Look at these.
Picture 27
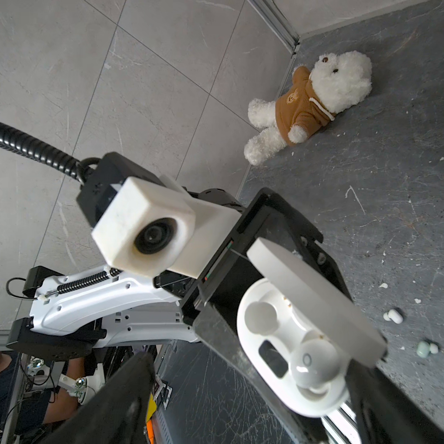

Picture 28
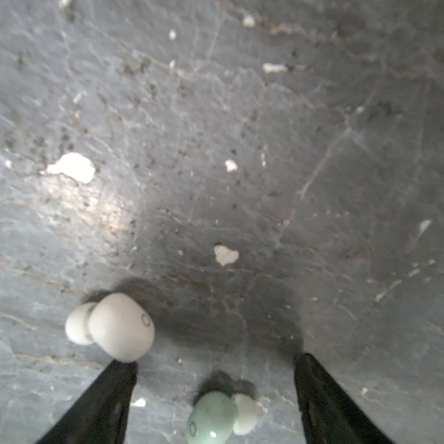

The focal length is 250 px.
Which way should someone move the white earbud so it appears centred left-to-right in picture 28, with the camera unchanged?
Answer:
Right.
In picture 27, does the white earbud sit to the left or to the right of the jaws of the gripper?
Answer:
Right.
